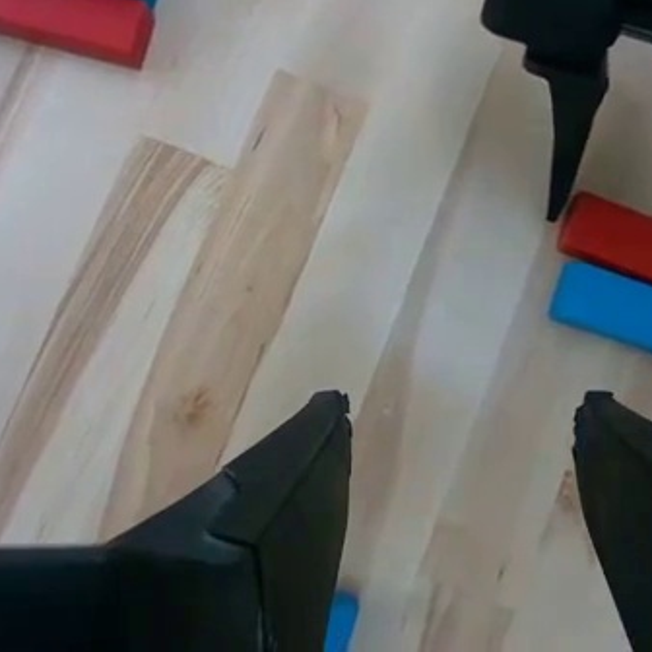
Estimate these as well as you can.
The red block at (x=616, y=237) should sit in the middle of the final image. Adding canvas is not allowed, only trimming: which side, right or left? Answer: Left
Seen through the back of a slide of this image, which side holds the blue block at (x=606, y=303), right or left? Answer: Left
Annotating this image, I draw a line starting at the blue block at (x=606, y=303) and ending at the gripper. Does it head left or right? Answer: Left
